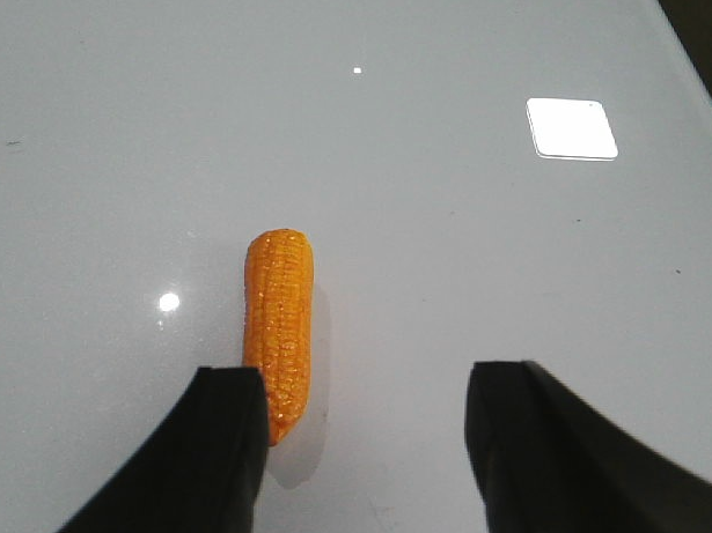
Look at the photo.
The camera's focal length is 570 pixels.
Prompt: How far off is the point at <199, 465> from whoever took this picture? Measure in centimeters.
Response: 8.5 cm from the camera.

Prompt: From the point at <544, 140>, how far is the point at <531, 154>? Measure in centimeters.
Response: My estimate is 2.2 cm.

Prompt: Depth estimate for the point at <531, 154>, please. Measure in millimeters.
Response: 482 mm from the camera.

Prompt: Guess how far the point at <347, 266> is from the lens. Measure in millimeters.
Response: It's 404 mm away.

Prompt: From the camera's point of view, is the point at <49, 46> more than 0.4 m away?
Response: Yes

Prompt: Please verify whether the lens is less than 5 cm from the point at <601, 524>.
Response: No

